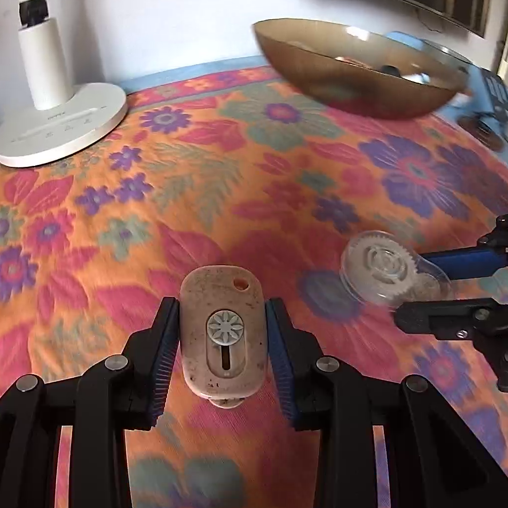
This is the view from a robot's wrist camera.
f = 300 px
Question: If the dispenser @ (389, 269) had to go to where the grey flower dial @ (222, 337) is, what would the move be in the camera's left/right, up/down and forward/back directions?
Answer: 8.9 cm to the left, 1.8 cm down, 3.7 cm back

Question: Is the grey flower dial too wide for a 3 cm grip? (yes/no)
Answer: no

